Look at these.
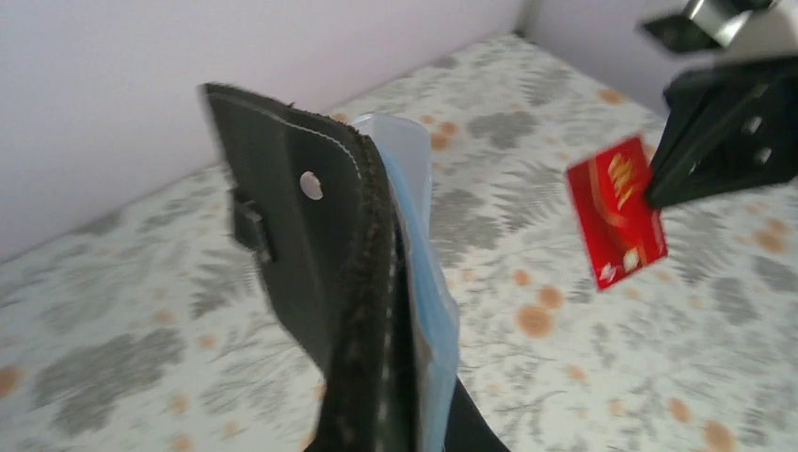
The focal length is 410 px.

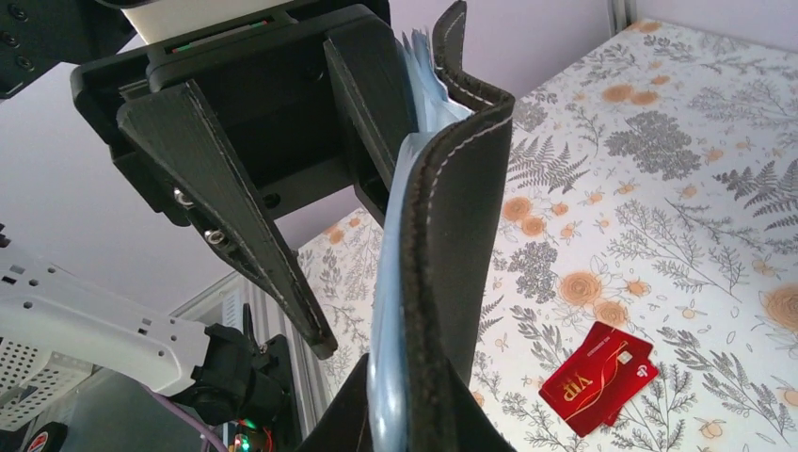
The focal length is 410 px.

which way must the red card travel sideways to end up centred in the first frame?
Left
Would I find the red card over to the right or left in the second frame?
Right
